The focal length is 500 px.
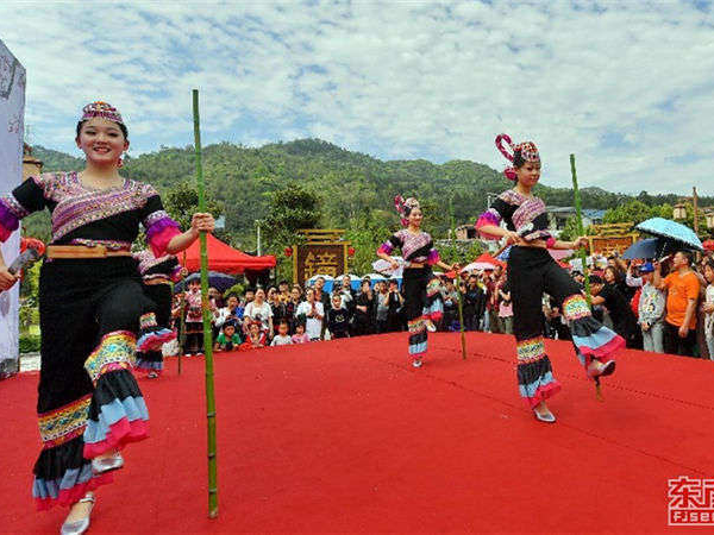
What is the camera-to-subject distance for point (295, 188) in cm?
2110

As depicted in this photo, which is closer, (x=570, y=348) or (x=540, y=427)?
(x=540, y=427)

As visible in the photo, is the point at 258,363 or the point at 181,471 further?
the point at 258,363

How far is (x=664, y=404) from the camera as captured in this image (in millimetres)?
3426

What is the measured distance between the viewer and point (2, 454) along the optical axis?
10.1 ft

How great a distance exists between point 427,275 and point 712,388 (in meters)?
2.77

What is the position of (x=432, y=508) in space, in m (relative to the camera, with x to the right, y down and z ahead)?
(0.31, 0.98, 2.04)

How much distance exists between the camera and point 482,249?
36082mm

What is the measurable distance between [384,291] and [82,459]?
7.89 meters

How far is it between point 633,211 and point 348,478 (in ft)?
142

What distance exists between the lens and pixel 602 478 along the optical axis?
7.42ft

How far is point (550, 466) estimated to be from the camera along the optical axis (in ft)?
7.96

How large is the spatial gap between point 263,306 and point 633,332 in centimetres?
586

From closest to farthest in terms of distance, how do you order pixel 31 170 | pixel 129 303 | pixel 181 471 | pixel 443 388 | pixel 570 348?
pixel 129 303
pixel 181 471
pixel 443 388
pixel 570 348
pixel 31 170

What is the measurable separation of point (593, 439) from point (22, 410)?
4.37 m

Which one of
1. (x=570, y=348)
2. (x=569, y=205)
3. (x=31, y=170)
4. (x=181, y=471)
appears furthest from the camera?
(x=569, y=205)

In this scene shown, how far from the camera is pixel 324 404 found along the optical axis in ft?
12.9

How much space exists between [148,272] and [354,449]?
3.80 meters

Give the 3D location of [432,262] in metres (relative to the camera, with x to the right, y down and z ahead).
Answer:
(0.86, -0.06, 5.65)

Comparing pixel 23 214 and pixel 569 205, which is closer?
pixel 23 214

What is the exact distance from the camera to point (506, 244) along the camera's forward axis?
341 centimetres

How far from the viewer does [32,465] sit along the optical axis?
2.91 meters

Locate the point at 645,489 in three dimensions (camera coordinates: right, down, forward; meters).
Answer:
(1.25, 0.96, 2.14)
